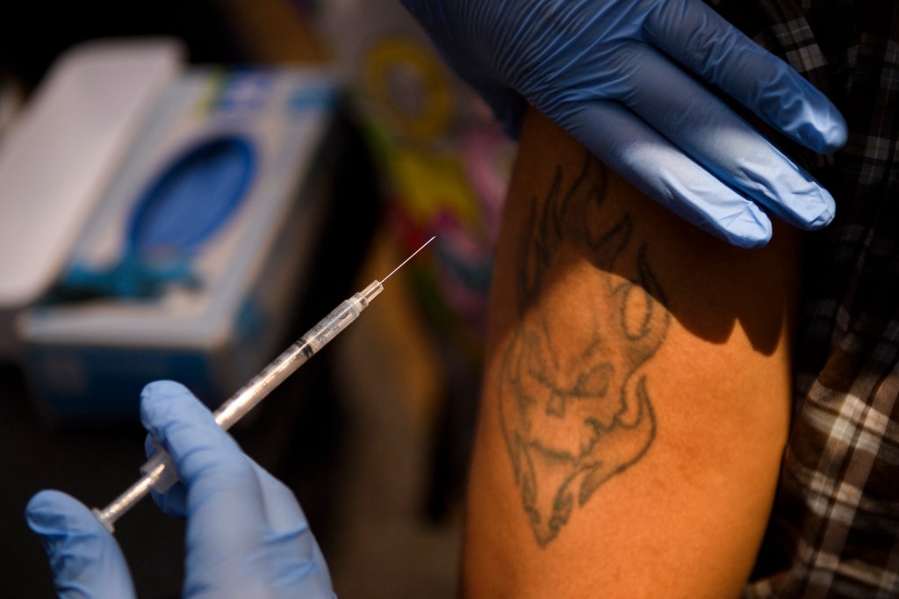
The length of the syringe located at (250, 394) is about 13.5 cm.
The distance from the camera to the syringe located at (250, 394) is 37.9 cm.
The distance separating the medical supply box located at (190, 247) and the syringe located at (250, 394) is roughly 18.9 cm.
The breadth of the medical supply box located at (190, 247) is about 10.1 cm.
